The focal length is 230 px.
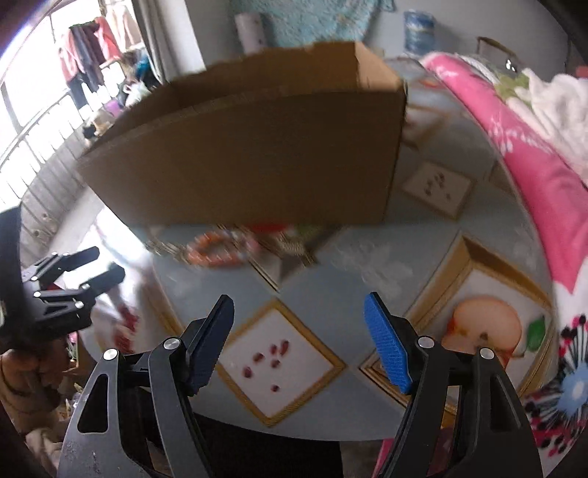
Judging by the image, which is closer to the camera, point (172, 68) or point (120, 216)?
point (120, 216)

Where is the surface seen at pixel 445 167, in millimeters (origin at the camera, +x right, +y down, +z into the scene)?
(154, -80, 195)

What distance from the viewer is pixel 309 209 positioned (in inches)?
6.23

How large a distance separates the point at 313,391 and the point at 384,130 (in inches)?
5.98

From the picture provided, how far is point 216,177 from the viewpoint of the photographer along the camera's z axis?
136 millimetres

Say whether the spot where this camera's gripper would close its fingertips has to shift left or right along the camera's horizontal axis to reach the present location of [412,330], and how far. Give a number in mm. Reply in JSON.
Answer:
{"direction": "right", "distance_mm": 44}

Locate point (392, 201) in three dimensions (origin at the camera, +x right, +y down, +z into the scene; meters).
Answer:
(0.080, -0.036, 0.185)

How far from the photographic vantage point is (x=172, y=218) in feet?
0.618

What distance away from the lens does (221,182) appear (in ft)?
0.460

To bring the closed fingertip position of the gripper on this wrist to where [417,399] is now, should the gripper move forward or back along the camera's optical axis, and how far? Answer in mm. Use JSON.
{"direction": "back", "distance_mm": 83}

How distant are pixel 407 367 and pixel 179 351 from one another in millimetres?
79

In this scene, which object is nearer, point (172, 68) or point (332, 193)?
point (332, 193)

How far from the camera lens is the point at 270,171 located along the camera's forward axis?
13.0 centimetres

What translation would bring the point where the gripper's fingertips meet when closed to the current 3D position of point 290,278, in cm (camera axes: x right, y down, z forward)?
(-0.8, -1.1, 3.2)

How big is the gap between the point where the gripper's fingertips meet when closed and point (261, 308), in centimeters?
3.7

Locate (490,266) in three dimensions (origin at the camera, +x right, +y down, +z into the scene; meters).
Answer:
(0.155, 0.019, 0.136)

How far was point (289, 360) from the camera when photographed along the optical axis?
130 mm

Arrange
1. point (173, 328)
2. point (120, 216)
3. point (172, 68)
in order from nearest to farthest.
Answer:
point (173, 328), point (120, 216), point (172, 68)

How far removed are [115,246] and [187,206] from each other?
6.01 inches

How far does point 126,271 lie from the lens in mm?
190

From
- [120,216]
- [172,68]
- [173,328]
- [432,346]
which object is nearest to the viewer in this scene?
[432,346]

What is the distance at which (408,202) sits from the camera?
7.13 inches

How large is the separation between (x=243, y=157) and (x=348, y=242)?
99mm

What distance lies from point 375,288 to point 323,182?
78 millimetres

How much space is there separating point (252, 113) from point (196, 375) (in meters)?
0.113

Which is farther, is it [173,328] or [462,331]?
[173,328]

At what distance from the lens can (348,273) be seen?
0.157 meters
